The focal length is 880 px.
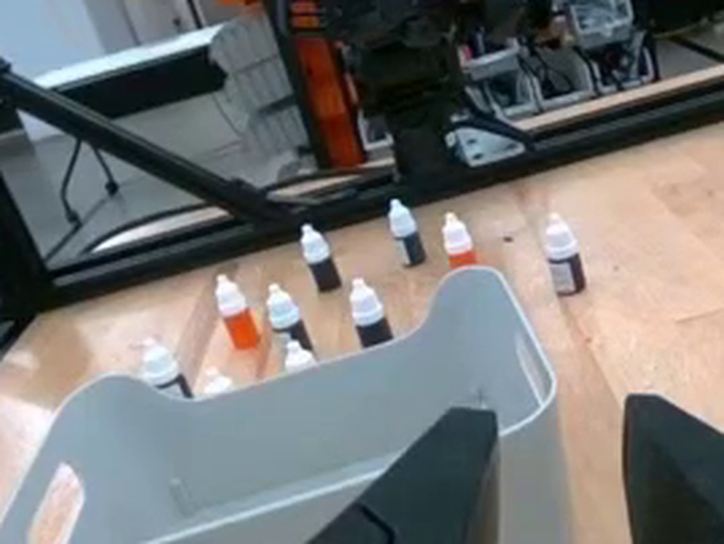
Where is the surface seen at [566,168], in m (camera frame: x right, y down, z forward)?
(0.170, -0.085, 0.702)

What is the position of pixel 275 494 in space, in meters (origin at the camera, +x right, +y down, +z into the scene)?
(-0.039, 0.106, 0.423)

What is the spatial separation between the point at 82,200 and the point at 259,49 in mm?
1573

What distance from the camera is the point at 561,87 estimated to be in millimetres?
1830

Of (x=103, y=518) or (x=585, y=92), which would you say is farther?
(x=585, y=92)

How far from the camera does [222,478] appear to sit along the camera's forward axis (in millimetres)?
425

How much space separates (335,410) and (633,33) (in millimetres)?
1580

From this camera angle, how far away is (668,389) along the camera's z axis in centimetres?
40.1

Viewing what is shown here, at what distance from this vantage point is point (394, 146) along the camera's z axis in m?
0.709

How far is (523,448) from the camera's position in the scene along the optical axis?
0.885ft

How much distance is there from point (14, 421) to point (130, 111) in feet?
9.109

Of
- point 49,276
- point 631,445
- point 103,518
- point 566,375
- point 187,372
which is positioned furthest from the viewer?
point 49,276

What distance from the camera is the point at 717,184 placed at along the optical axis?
1.921ft

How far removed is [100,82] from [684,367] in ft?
9.937

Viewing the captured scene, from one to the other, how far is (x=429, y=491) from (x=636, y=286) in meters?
0.451

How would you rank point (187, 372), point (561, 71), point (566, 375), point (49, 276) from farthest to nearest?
1. point (561, 71)
2. point (49, 276)
3. point (187, 372)
4. point (566, 375)

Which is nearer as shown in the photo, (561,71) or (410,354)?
(410,354)

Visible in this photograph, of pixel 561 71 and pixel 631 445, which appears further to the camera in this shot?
pixel 561 71

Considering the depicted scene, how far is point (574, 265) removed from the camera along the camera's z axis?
0.520 meters

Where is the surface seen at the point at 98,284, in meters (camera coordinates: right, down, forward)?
(-0.205, 0.010, 0.723)

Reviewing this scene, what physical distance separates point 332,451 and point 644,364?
0.161 m

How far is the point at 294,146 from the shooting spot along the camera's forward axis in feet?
7.548

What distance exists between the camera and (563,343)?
0.469 m
